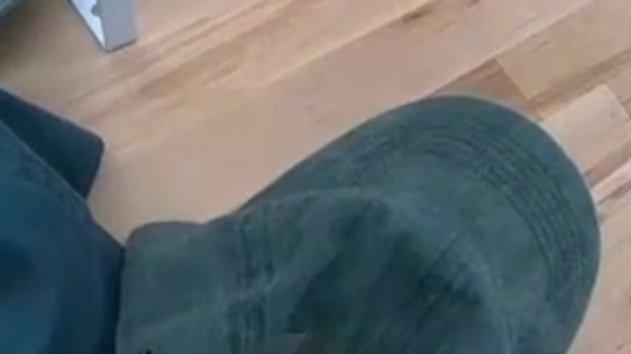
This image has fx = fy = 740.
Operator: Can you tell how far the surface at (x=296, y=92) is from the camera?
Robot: 0.379 metres
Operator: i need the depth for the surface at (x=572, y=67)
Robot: 0.411 metres
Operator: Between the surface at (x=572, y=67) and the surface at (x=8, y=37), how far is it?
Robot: 0.283 metres
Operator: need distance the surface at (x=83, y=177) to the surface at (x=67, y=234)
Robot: 0.052 metres
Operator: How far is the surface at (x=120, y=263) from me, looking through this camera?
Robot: 0.314 metres
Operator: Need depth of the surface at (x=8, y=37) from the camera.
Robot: 0.366 metres
